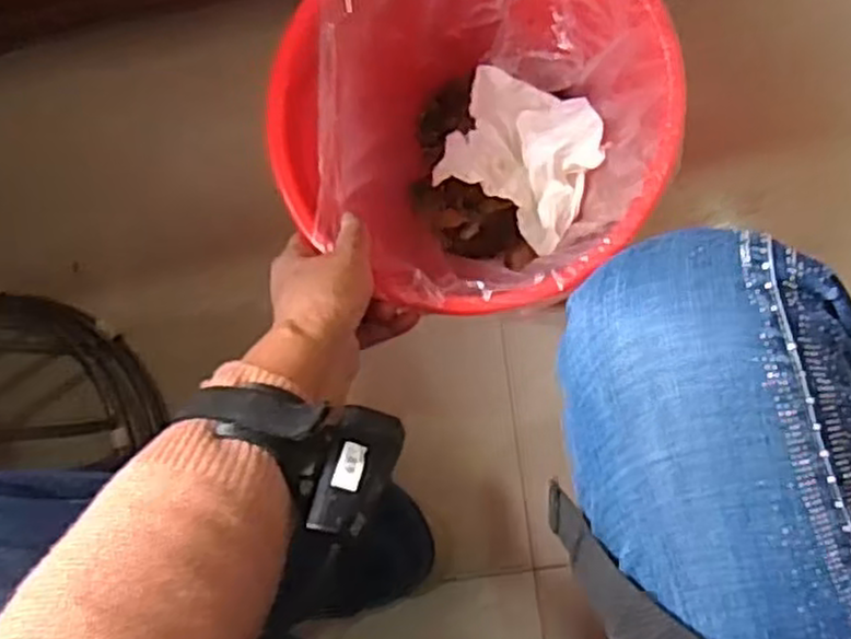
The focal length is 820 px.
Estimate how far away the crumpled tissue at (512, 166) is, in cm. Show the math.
Edges: (587, 100), (525, 245)
Real size ≈ 12.9 cm
Size in the image = sqrt((587 - 525)^2 + (245 - 100)^2) = 158 px
Distance from the camera = focal length * real size / size in the image = 820 * 12.9 / 158 = 66.9 cm
